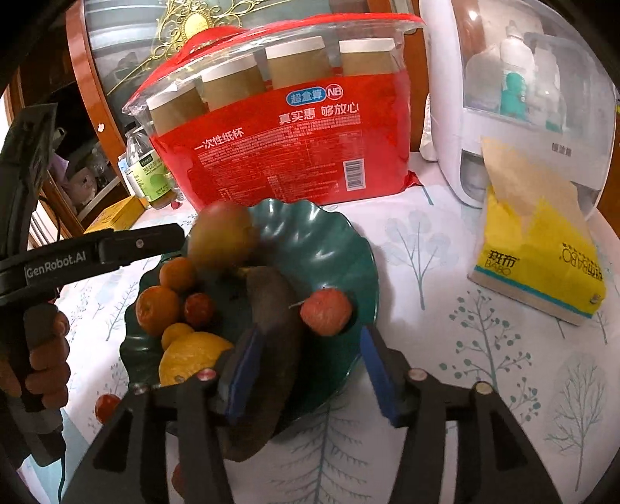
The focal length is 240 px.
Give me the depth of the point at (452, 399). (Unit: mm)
64 mm
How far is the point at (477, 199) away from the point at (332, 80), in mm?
197 mm
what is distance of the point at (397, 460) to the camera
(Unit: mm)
98 mm
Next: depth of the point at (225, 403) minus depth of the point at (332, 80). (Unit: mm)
-91 mm
